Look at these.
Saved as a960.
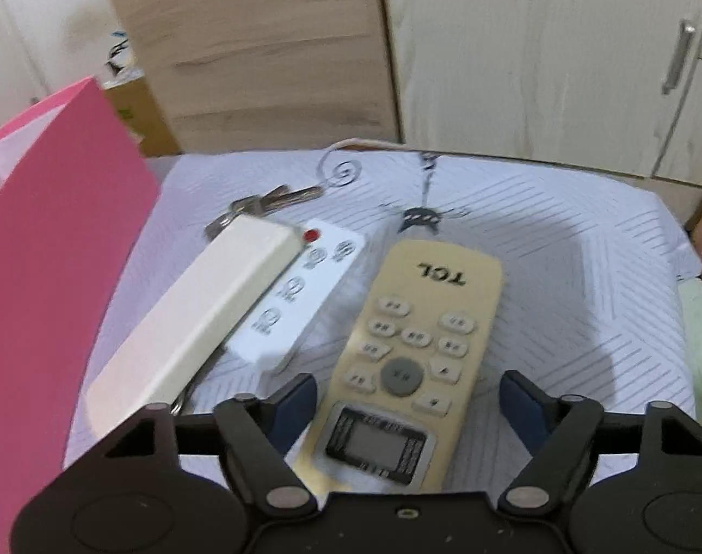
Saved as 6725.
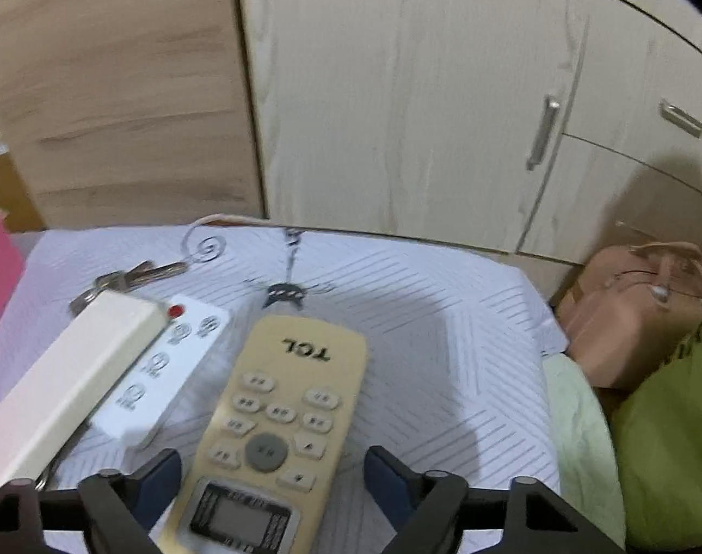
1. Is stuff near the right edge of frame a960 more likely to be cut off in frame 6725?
No
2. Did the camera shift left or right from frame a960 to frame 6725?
Right
